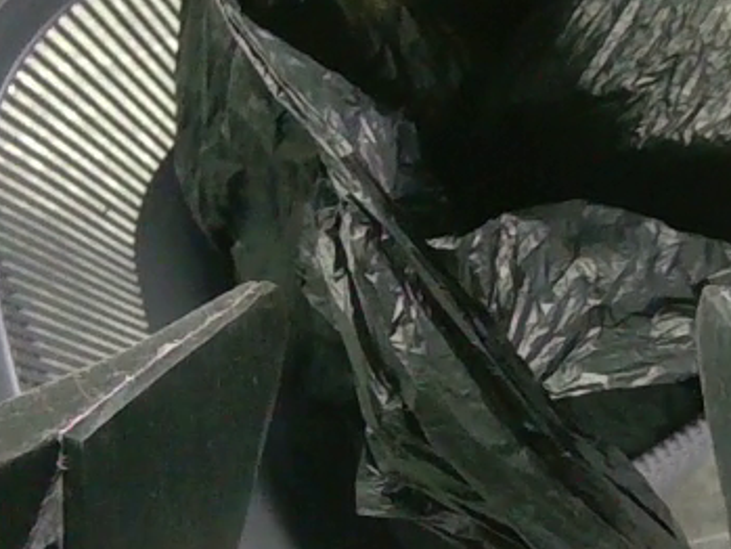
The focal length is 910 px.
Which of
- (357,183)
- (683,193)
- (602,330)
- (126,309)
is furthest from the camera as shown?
(126,309)

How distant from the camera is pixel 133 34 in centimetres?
35.5

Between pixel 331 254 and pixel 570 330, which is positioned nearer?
pixel 331 254

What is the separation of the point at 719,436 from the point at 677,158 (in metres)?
0.137

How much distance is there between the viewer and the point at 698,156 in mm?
240

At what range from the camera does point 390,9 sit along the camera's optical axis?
35.8cm

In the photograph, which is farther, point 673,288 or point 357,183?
point 673,288

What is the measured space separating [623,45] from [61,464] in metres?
0.219

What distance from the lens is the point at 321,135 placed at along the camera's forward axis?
15.4 cm

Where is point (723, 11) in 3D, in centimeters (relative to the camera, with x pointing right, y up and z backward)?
(10.0, 7.4, -23.8)

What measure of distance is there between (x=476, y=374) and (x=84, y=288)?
229 mm

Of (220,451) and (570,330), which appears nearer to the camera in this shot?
(220,451)

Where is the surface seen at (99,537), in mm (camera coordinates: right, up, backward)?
(-24, -25, -94)

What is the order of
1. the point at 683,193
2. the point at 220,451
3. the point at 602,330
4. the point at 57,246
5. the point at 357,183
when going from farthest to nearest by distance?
the point at 57,246 → the point at 683,193 → the point at 602,330 → the point at 357,183 → the point at 220,451

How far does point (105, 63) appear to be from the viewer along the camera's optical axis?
35.4 cm

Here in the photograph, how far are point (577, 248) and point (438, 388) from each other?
0.238ft

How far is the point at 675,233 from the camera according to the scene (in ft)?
0.681

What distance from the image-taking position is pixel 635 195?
0.859ft

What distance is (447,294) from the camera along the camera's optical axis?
0.149m

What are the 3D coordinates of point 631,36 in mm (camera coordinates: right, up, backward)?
(79, 71, -258)

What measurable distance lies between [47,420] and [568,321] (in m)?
0.127

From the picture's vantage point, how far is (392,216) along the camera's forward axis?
0.151m
